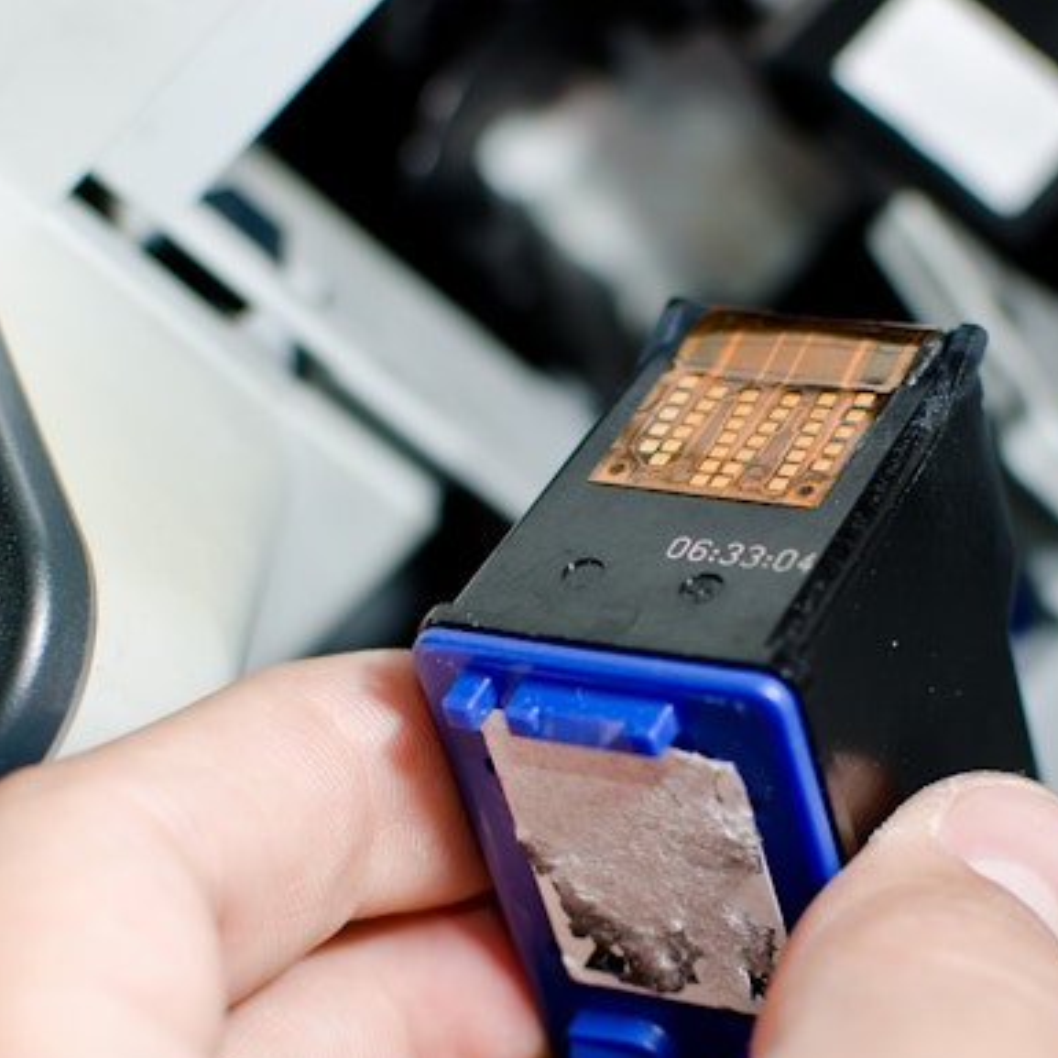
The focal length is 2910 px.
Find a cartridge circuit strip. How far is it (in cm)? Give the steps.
Location: (762, 408)
Opposite edges: (592, 471), (935, 342)
Size in the image = √((935 − 592)² + (471 − 342)²) = 366 px
Physical size ≈ 2.7 cm
Distance = focal length × physical size / size in the image = 2910 × 2.7 / 366 = 21.5 cm
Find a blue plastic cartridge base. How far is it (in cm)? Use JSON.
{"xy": [594, 856], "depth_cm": 20.7}
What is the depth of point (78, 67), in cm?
24.6
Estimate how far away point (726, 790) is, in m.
0.196
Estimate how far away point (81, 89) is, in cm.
24.7
